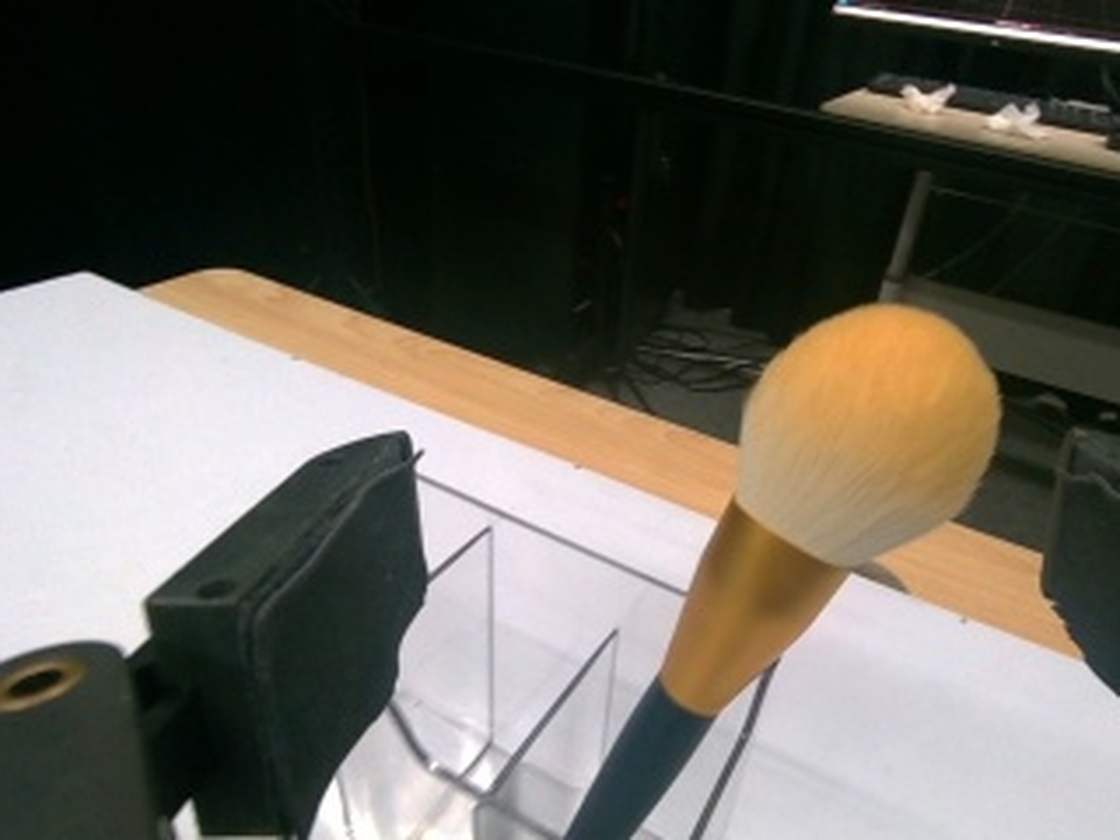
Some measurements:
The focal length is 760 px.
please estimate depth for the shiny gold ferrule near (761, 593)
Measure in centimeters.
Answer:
15.7 cm.
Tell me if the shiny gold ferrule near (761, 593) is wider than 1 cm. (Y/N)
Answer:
Y.
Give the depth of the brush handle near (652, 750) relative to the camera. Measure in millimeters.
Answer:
171 mm.
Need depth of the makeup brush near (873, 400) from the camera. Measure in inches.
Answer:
5.6 in.
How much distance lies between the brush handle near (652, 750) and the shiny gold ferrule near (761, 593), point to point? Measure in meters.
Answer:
0.047 m.
